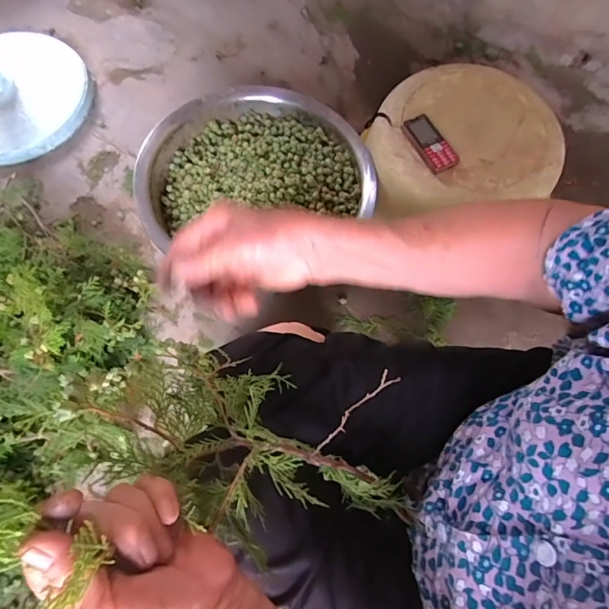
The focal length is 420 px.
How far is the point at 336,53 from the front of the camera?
1.111 metres

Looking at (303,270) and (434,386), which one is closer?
(303,270)

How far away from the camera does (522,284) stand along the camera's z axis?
0.350 m

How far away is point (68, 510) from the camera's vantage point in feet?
0.703

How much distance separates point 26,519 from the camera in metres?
0.686

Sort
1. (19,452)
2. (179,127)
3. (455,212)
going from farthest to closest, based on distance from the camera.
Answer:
(179,127) > (19,452) > (455,212)

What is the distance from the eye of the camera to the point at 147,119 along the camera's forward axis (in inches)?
41.43

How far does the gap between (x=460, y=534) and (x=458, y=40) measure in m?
1.150

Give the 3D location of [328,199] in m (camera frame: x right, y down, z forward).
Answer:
(0.047, -0.207, 0.833)

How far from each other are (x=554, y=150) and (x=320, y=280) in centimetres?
66.3

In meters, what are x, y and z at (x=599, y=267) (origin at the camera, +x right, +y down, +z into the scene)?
(0.198, -0.025, 0.282)

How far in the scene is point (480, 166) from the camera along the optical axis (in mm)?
767

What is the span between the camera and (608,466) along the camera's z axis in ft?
0.789

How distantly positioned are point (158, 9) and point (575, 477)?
4.781 ft

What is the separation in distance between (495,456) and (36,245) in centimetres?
90.2

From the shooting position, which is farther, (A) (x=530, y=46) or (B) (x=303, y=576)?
(A) (x=530, y=46)

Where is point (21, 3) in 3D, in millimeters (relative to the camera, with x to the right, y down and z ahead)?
(-832, -886, 1241)

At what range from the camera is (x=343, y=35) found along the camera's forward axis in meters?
1.157

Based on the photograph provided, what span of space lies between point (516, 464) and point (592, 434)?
0.053 m

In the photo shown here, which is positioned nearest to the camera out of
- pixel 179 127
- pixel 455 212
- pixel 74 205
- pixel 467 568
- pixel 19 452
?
pixel 467 568

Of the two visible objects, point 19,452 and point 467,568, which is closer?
point 467,568

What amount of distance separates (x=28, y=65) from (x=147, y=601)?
1.286m

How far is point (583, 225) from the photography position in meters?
0.297
